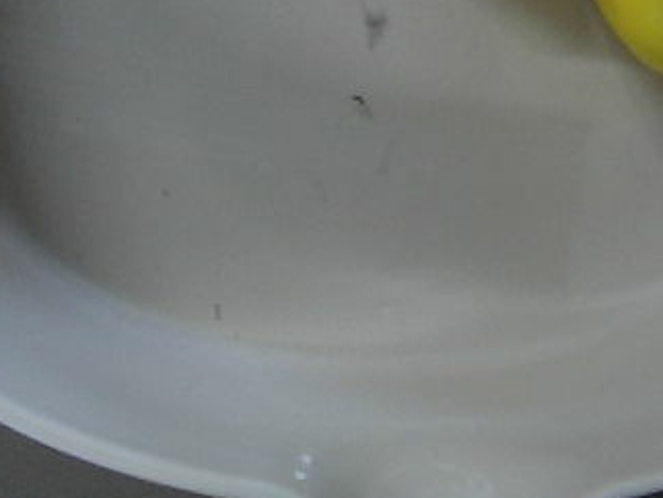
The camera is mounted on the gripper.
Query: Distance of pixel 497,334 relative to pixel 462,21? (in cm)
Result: 6.8
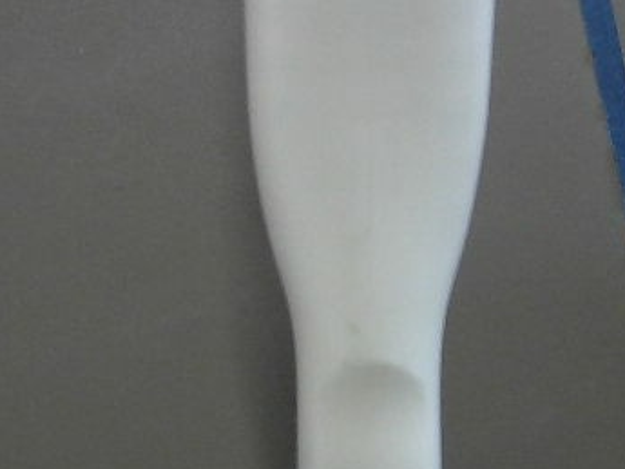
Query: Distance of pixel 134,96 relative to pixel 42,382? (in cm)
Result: 10.2
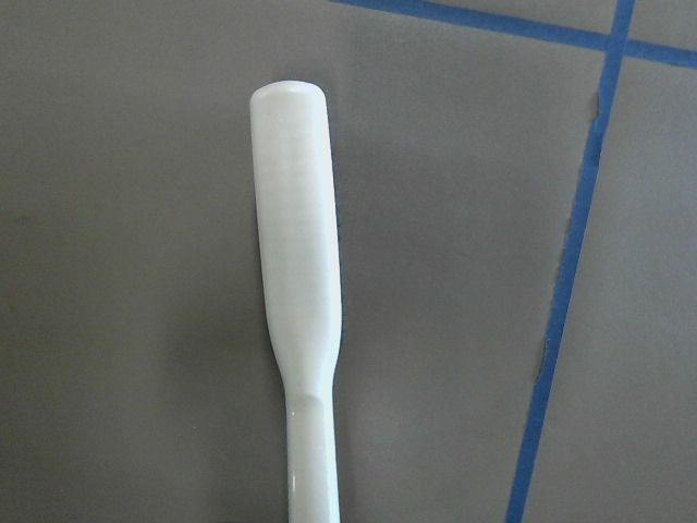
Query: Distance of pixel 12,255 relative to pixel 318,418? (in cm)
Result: 22.5
